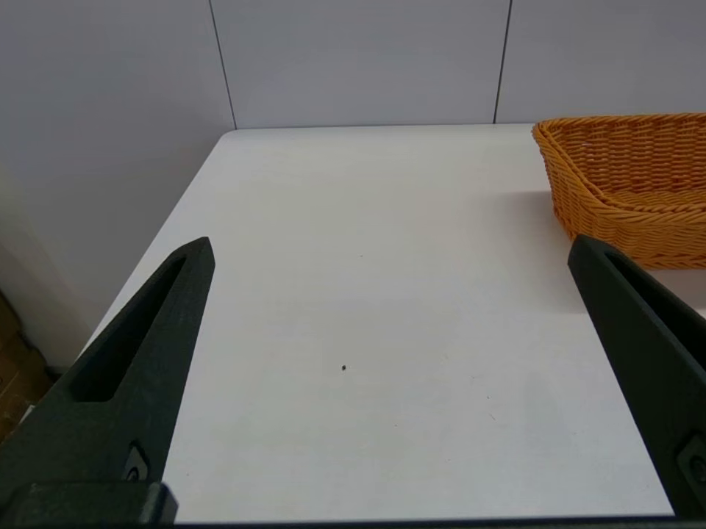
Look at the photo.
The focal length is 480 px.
Looking at the orange-tan basket @ (687,184) and the spot at pixel (451,311), the one further back is the orange-tan basket @ (687,184).
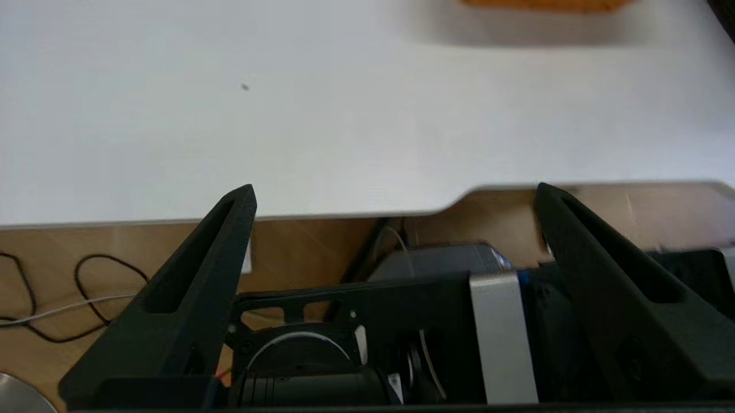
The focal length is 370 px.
Looking at the spot at pixel (70,283) and the spot at pixel (36,124), the one further back is the spot at pixel (70,283).
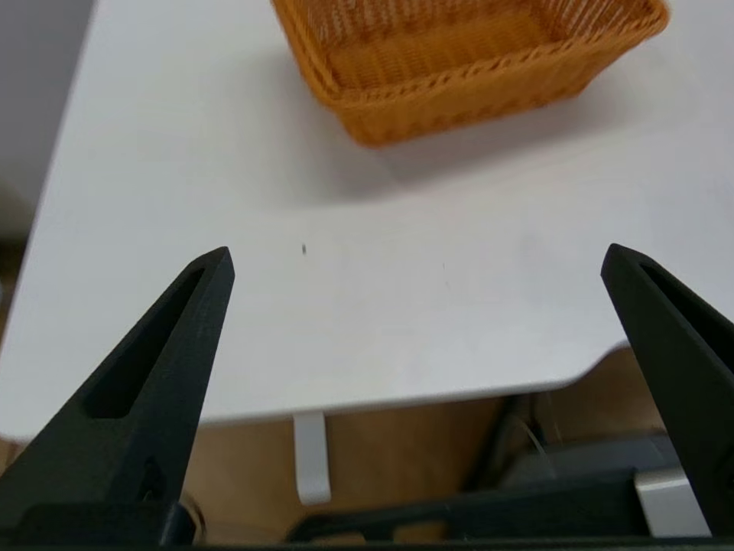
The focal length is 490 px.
Looking at the spot at pixel (471,314) and the spot at pixel (113,471), the one further back is the spot at pixel (471,314).
